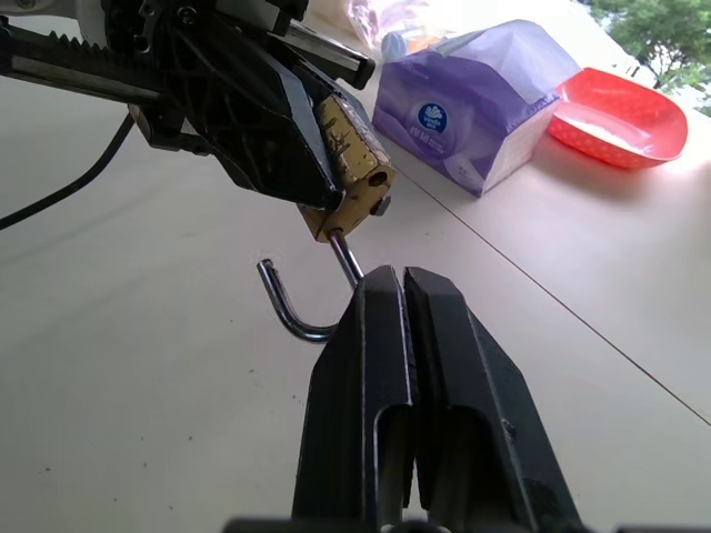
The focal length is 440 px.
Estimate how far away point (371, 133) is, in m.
0.105
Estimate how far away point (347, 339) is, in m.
0.070
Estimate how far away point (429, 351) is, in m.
0.069
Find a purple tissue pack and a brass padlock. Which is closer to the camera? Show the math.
Purple tissue pack: at (478, 104), depth ≈ 32.6 cm
Brass padlock: at (350, 167), depth ≈ 9.7 cm
Compare the depths: 9.7 < 32.6
Closer: brass padlock
